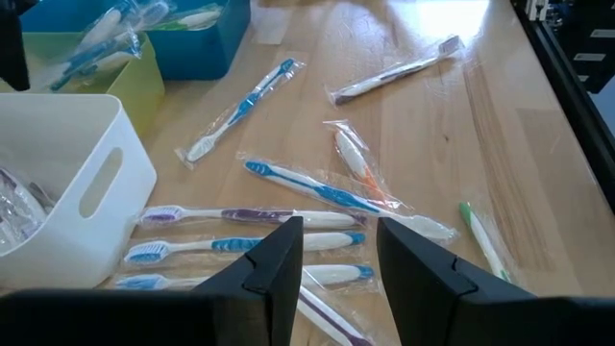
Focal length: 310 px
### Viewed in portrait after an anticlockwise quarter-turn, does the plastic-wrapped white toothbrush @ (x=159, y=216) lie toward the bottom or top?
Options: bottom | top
bottom

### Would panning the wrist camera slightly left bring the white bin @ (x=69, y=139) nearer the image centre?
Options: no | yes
yes

